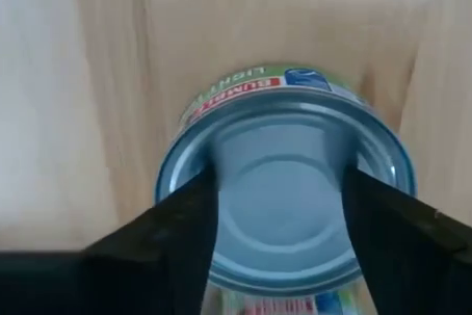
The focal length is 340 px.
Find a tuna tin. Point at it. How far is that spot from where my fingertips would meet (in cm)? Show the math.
Where the fingertips would meet: pixel (284, 187), depth ≈ 10.9 cm
Tuna tin: pixel (280, 124), depth ≈ 9.7 cm
Ahead = object depth - fingertip depth = 9.7 - 10.9 = -1.2 cm
Right of the fingertips ≈ -0.2 cm
Down from the fingertips ≈ -2.0 cm
Distance = sqrt(ahead^2 + right^2 + down^2) = sqrt((-1.2)^2 + (-0.2)^2 + (-2.0)^2) = 2.3 cm
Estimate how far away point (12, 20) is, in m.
0.103
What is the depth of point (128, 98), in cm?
11.5
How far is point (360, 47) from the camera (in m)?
0.108
